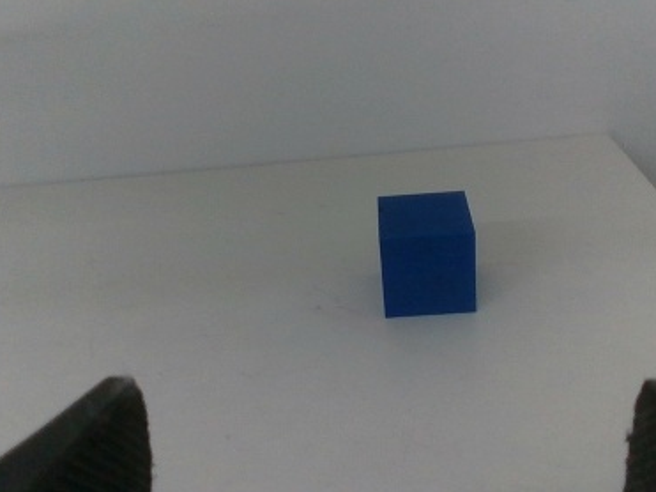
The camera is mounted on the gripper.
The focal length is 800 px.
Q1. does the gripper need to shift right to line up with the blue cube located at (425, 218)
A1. yes

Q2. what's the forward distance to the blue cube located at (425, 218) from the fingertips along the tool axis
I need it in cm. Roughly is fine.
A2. About 32 cm, forward only.

